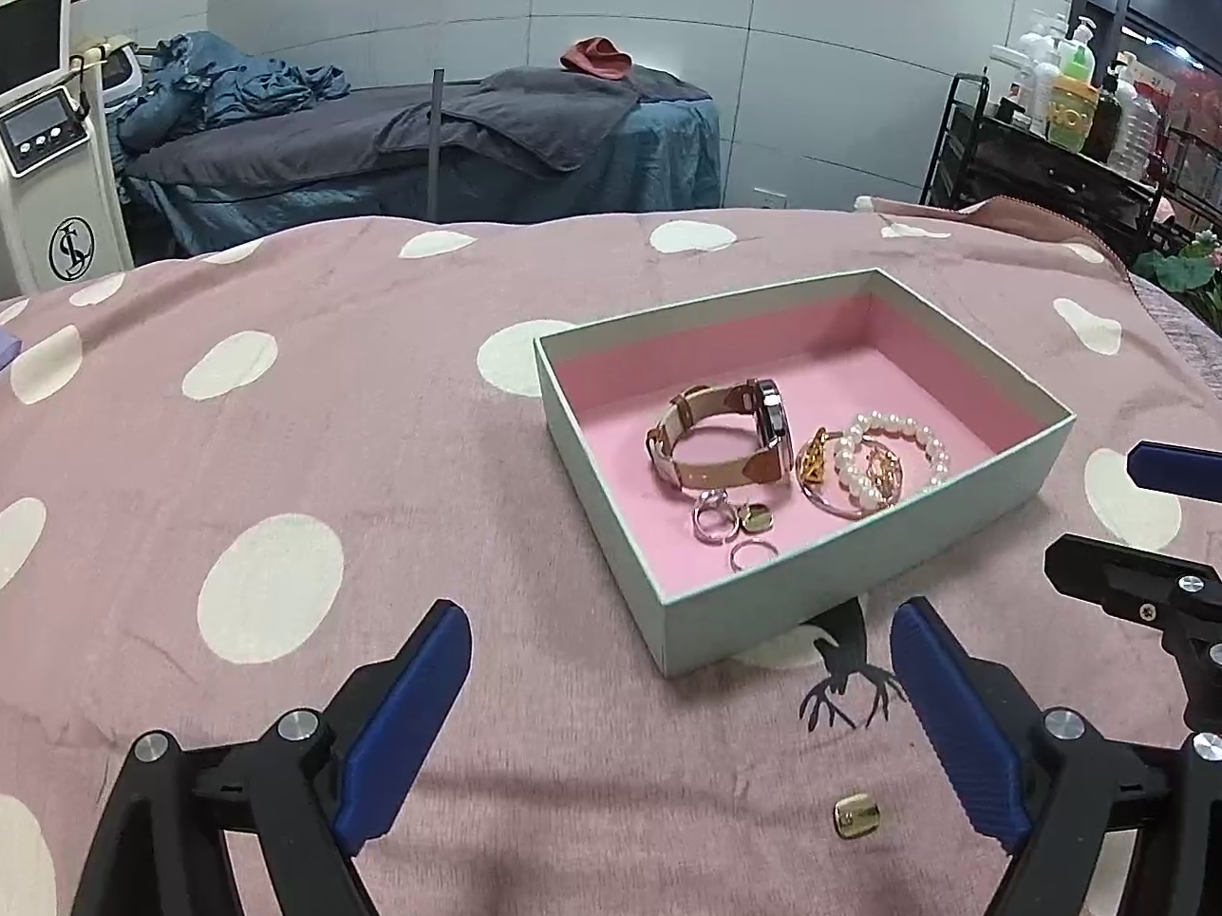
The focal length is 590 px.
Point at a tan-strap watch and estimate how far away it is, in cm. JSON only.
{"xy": [755, 397], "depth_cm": 25.2}
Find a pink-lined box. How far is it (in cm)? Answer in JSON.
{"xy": [845, 345], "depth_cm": 33.3}
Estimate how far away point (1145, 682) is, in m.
0.160
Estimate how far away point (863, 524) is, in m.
0.172
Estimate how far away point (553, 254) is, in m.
0.410
